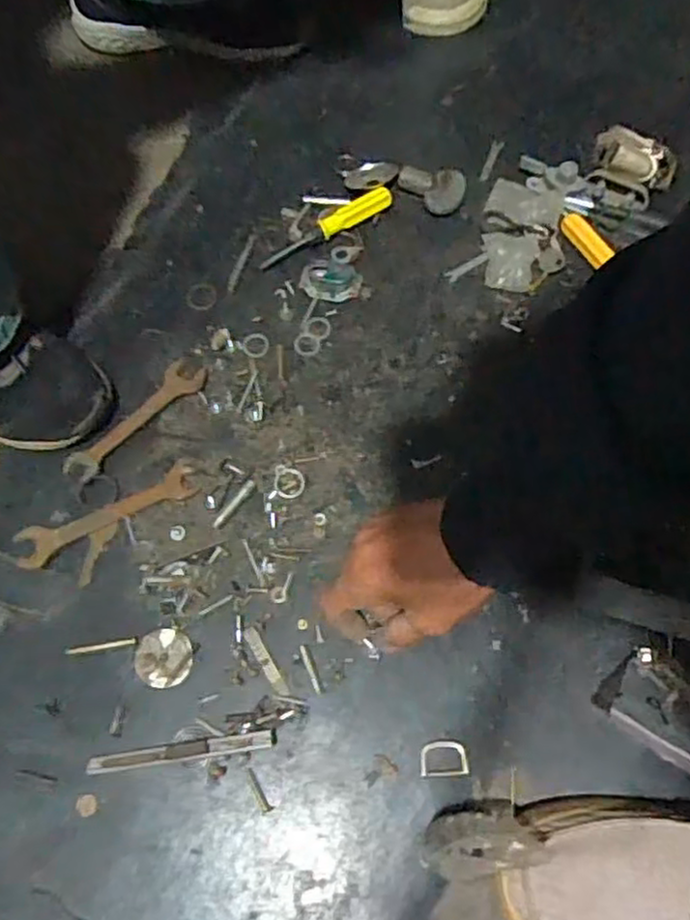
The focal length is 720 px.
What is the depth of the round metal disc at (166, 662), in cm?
49.5
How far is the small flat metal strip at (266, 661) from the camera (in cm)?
49.1
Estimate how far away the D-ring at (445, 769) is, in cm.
46.9
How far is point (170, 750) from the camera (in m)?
0.46
